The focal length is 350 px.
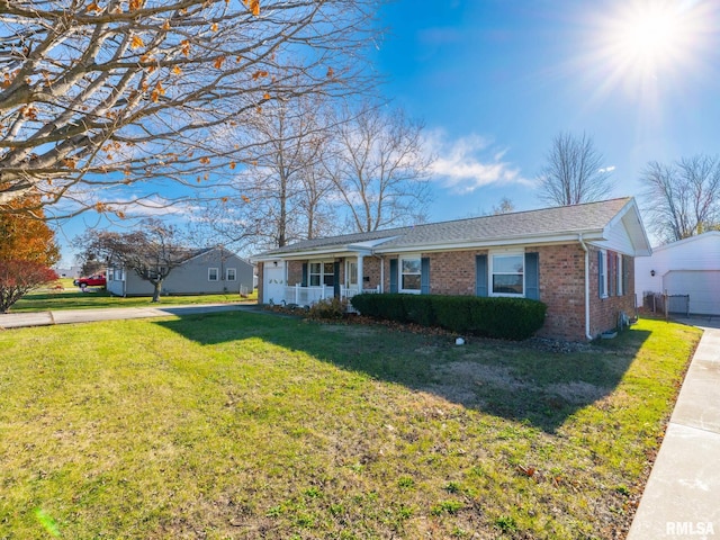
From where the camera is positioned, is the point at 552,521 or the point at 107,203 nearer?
the point at 552,521

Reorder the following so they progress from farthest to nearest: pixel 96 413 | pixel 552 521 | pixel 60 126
pixel 96 413 → pixel 60 126 → pixel 552 521

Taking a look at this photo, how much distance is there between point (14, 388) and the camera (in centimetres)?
519

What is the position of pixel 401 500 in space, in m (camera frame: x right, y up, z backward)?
(0.32, -1.81, -2.73)

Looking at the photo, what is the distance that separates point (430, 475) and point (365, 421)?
124 centimetres

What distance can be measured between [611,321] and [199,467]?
39.2 ft

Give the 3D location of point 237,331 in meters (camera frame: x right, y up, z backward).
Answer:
(-3.64, -1.83, -10.34)

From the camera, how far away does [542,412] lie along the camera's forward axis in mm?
4508

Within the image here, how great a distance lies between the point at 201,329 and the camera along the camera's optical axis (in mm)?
10766

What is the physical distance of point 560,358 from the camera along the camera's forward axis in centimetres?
730

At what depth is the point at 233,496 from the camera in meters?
2.75

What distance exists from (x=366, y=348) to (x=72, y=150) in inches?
250

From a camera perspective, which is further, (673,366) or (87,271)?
(87,271)

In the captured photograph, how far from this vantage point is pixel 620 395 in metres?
5.11

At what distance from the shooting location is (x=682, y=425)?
4109mm

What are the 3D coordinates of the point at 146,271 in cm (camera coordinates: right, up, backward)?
(-1459, -12, -2373)

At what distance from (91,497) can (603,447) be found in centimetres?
470

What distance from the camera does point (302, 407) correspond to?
15.0ft

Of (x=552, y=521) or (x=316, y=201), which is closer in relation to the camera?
(x=552, y=521)

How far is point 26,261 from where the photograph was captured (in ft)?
48.6

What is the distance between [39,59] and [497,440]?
5.44m

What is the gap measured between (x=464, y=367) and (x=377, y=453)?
12.0ft

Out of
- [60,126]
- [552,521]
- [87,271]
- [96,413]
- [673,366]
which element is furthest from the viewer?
[87,271]
